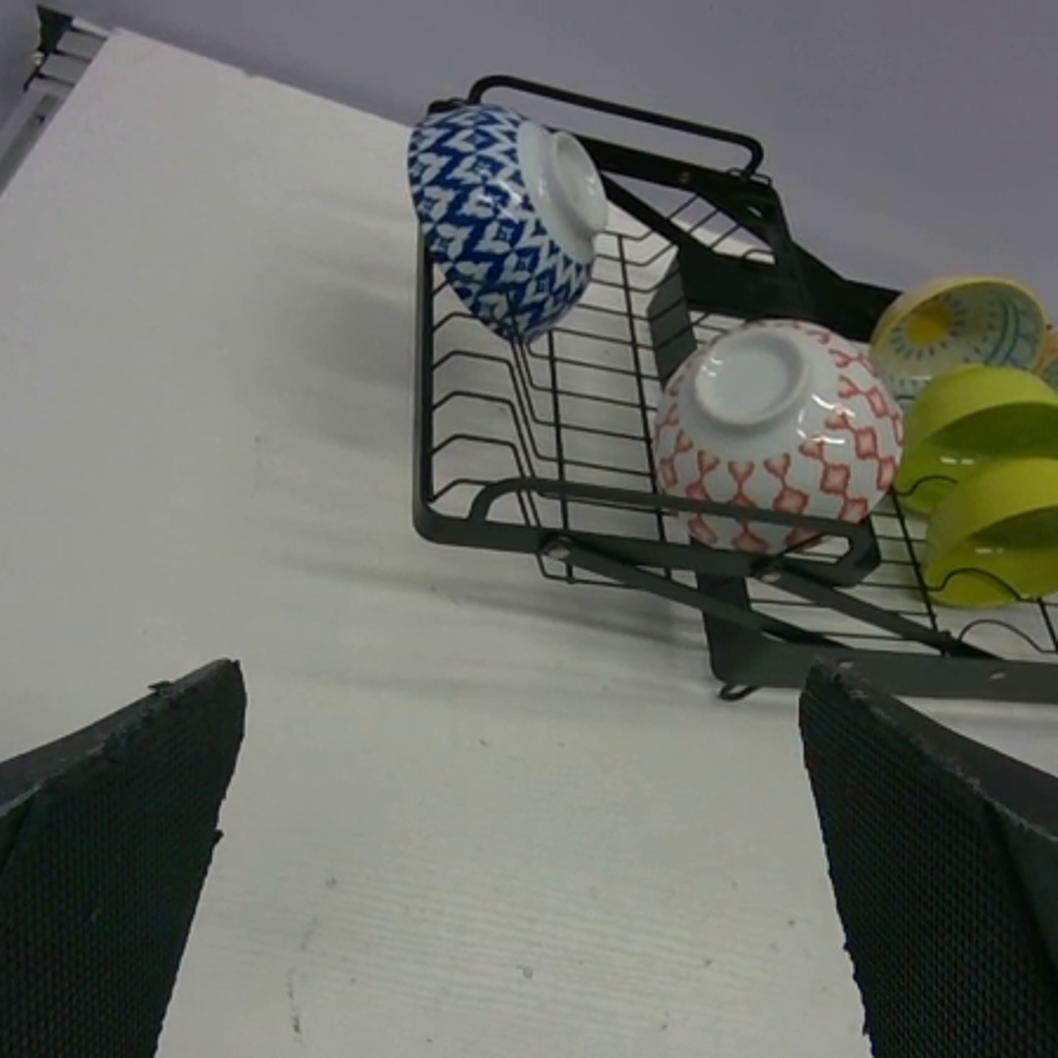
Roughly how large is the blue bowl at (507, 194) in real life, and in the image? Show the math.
Actual size ≈ 10.2 cm
Edges: (460, 106), (565, 315)
Size in pixels = √((565 − 460)² + (315 − 106)²) = 234 px
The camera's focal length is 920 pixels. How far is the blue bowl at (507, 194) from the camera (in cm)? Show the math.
Depth = focal length × actual size ÷ size in pixels = 920 × 10.2 ÷ 234 = 40.1 cm
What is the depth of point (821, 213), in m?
0.692
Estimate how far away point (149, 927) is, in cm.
11.6
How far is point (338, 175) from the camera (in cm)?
60.5
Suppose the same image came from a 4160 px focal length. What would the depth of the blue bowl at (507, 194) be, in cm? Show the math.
Depth = focal length × actual size ÷ size in pixels = 4160 × 10.2 ÷ 234 = 181.3 cm
